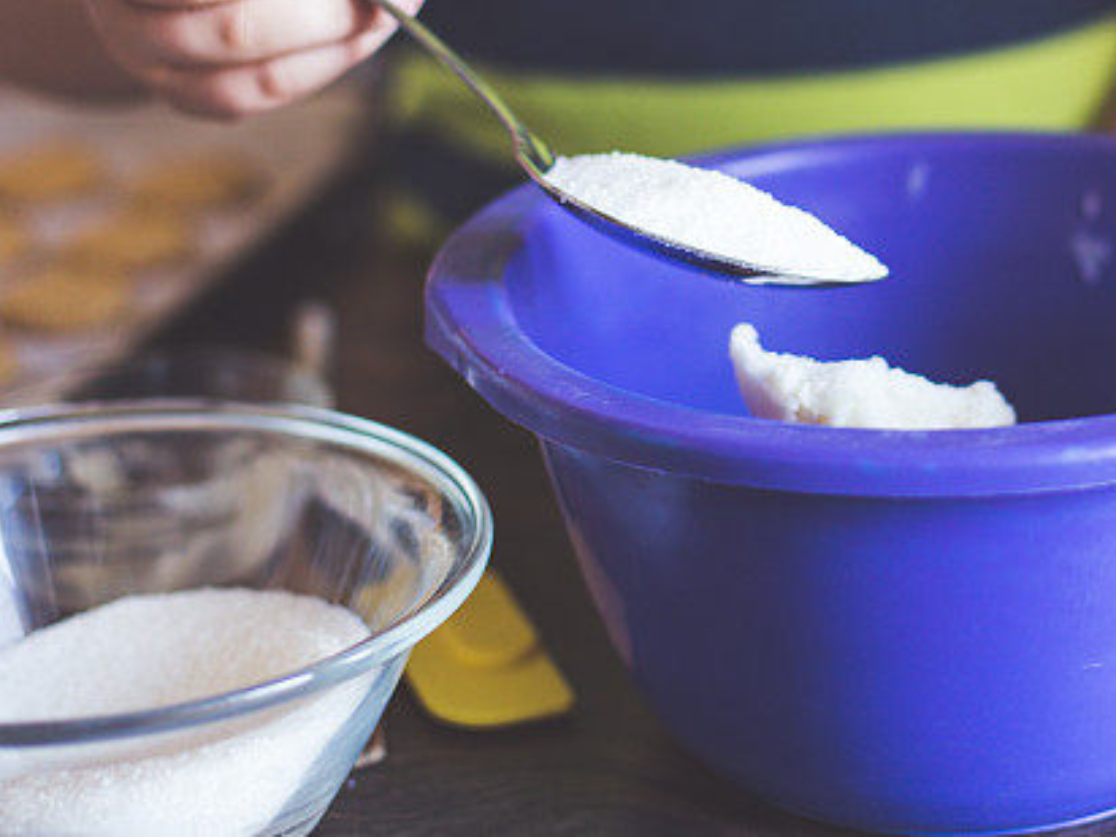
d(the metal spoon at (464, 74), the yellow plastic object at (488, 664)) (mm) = 136
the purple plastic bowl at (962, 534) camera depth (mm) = 564
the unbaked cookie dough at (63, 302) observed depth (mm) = 964
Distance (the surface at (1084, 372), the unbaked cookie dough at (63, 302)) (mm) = 402
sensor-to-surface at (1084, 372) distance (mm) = 726
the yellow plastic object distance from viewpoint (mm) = 654
